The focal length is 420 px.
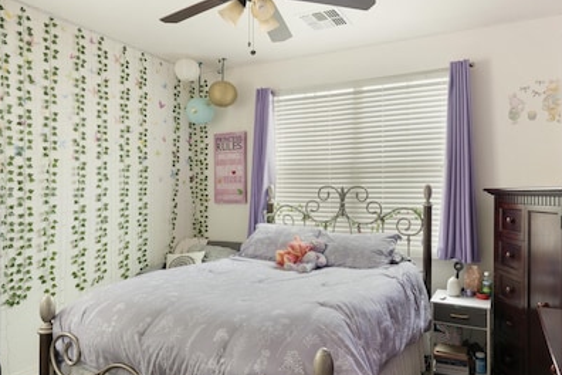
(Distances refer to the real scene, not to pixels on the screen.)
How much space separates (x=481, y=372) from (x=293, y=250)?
1.64 meters

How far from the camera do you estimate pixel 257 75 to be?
450cm

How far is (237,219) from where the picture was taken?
4544 mm

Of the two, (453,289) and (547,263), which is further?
(453,289)

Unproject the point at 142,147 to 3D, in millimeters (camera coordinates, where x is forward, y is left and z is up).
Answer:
(4167, 1337, 379)

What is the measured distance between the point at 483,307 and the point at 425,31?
2.28 metres

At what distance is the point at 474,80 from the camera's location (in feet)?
11.3

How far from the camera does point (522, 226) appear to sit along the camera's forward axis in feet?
8.79

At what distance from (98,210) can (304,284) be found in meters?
2.23

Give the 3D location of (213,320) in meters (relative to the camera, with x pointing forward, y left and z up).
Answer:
(1.75, 0.29, -0.57)

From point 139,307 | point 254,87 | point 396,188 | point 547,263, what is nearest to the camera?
point 139,307

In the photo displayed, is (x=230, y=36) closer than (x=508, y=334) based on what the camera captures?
No

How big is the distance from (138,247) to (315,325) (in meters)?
2.92

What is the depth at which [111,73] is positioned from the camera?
3884 mm

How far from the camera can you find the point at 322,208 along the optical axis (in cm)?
409

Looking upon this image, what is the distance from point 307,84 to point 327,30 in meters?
0.71

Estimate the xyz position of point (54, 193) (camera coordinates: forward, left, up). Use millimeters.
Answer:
(3382, 1777, -63)

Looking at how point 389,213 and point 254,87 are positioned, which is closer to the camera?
point 389,213

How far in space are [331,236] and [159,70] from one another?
251 cm

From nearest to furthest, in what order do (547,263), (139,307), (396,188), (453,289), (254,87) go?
(139,307)
(547,263)
(453,289)
(396,188)
(254,87)

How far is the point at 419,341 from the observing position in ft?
9.78

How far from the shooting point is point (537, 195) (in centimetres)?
252

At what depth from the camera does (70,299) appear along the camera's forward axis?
3464 mm
